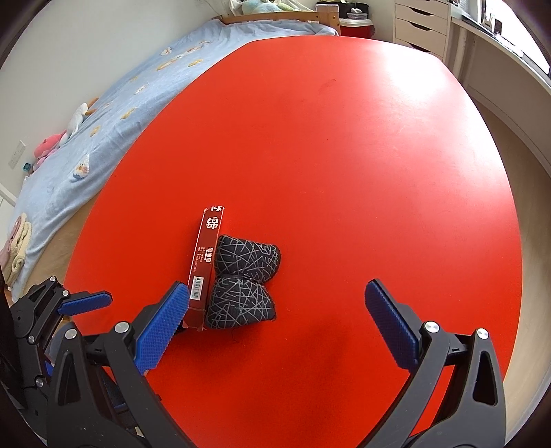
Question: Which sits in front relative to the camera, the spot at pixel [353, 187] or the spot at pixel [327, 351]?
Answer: the spot at pixel [327, 351]

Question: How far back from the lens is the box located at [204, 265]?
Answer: roughly 14.0 centimetres

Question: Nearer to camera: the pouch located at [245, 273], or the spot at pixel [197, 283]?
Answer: the pouch located at [245, 273]

